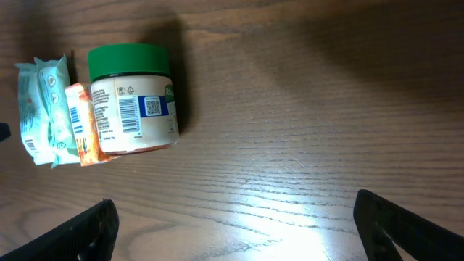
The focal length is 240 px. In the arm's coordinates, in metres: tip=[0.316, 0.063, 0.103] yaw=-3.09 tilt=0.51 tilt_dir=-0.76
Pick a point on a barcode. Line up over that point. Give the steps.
Barcode: at (127, 104)
Where the gripper would land: (279, 161)
Error right in the image ≈ -0.103 m
Error up in the image ≈ 0.048 m
Image right, in the arm's axes = (cos(yaw), sin(yaw)) = (cos(-3.09), sin(-3.09)) = (-0.999, -0.052)
Image up, in the arm's axes = (-sin(yaw), cos(yaw)) = (0.052, -0.999)
Move = error right × image right + error up × image up = -0.103 × (-0.999, -0.052) + 0.048 × (0.052, -0.999) = (0.105, -0.043) m
New position = tip + move = (0.316, 0.063) + (0.105, -0.043) = (0.421, 0.020) m
Distance to move = √(0.105² + (-0.043)²) = 0.113 m
Lined up before moving (within 0.02 m)? 0.113 ≥ 0.02, so no
